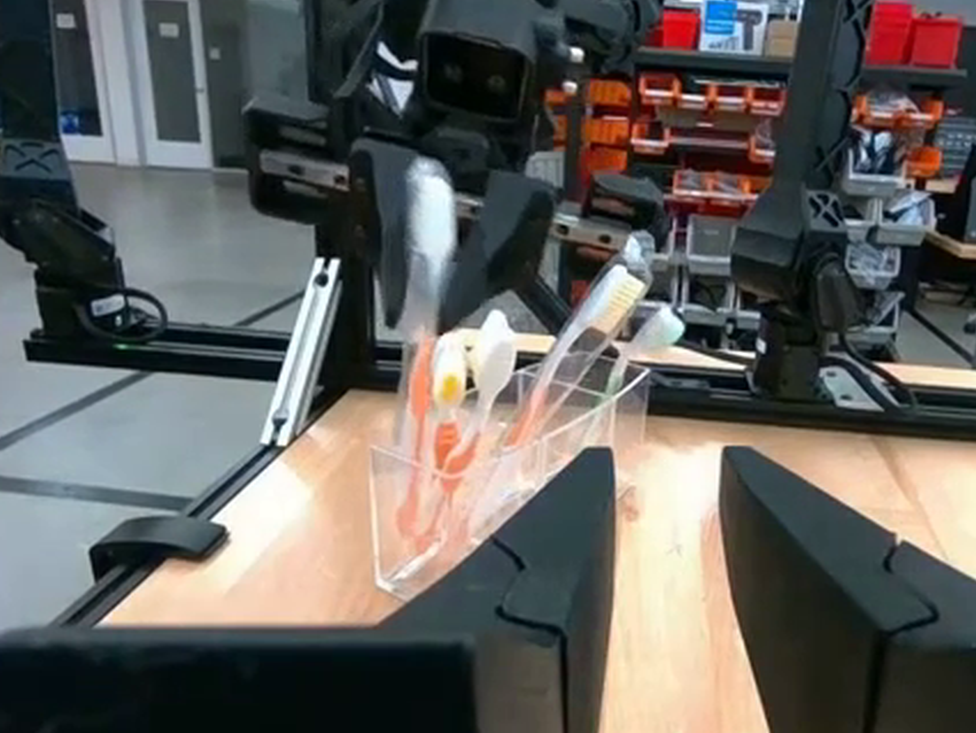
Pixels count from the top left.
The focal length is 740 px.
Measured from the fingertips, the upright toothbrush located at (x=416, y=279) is 7.5 in away.
